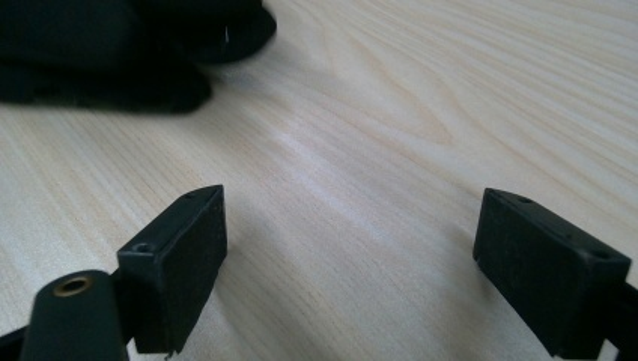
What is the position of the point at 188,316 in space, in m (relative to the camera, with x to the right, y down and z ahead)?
(-0.028, 0.029, 0.069)

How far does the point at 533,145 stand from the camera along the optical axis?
125 millimetres

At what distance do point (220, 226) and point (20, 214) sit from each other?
8.1cm

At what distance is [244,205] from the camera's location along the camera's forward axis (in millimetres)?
112

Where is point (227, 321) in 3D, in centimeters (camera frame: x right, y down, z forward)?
(-2.6, 4.1, 9.5)

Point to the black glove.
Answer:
[113, 45]

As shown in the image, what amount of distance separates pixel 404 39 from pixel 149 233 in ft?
0.453

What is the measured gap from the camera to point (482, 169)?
0.120 m

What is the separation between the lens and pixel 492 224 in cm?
8.1

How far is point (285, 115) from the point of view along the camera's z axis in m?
0.131

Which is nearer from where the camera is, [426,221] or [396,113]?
[426,221]

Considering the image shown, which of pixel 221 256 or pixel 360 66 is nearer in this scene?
pixel 221 256

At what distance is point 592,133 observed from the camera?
12.8 cm

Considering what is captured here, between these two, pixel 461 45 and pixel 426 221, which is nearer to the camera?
pixel 426 221

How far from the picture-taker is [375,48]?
0.491ft

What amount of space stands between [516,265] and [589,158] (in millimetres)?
79

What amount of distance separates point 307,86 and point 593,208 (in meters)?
0.114

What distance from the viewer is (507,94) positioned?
0.450ft
